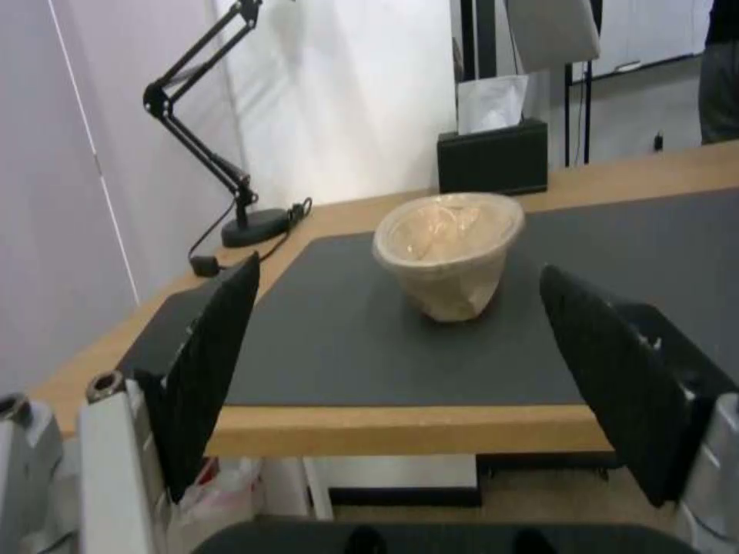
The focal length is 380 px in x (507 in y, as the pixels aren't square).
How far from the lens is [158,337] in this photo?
0.087 metres

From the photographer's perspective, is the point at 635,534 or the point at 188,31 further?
the point at 188,31

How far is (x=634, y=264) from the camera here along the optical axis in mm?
412

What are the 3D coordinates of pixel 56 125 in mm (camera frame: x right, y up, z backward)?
(-748, 277, -890)

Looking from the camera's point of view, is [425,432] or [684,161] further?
[684,161]

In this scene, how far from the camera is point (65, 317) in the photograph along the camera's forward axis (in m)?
0.871

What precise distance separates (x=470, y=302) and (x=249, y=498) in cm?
93.2

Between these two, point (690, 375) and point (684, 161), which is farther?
point (684, 161)

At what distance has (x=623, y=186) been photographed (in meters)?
0.631

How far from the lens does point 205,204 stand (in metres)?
0.972

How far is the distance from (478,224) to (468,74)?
78.0cm

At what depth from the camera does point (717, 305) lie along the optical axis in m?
0.330

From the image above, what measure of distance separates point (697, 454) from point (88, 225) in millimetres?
1187

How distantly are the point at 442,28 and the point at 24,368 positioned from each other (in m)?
1.023

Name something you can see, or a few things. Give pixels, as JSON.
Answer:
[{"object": "bowl", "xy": [449, 250]}]

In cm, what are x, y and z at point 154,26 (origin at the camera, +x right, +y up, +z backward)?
(-50.6, 44.7, -87.7)

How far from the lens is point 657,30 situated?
2.325m

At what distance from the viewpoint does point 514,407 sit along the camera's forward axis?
0.278 meters
